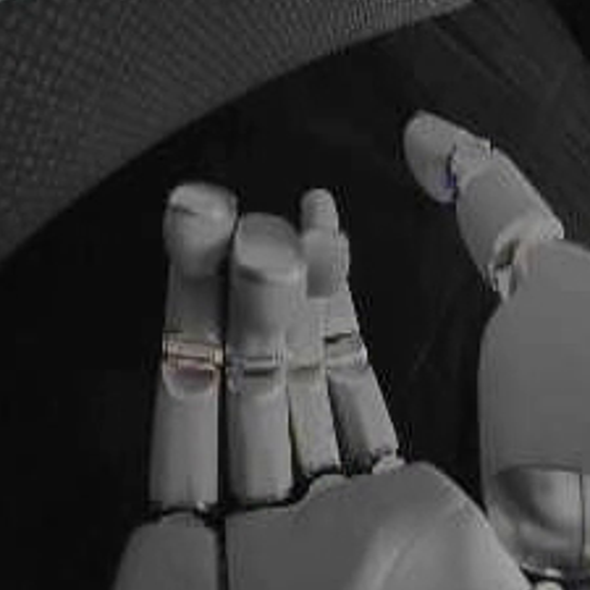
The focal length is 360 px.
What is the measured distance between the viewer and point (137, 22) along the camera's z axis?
174 millimetres

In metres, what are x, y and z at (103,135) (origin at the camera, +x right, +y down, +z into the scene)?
(-0.134, -0.081, 0.220)

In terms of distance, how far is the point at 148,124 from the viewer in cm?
25.0

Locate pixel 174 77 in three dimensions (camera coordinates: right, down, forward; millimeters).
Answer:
(-92, -120, 234)

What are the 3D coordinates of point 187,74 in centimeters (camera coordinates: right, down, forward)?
(-8.5, -12.5, 24.2)

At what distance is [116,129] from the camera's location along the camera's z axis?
8.91 inches

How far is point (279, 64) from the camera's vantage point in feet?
1.054

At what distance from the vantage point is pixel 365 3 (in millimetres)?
338

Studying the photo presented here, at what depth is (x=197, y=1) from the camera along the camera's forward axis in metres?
0.193

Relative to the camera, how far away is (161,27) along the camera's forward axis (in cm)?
18.9

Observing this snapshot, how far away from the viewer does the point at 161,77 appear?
22.3 cm

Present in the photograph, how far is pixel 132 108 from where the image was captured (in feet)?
0.734
